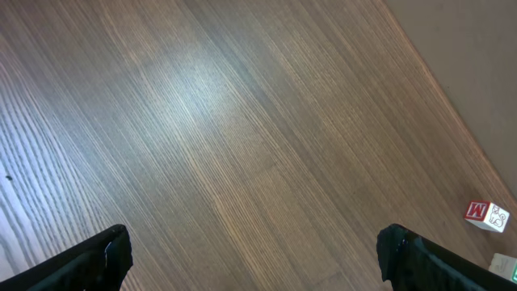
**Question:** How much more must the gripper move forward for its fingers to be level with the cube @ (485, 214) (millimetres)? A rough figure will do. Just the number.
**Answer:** 203

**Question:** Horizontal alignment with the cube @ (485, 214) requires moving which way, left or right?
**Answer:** right

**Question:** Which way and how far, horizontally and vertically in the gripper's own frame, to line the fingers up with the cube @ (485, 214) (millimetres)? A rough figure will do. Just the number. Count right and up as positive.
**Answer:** (306, -164)

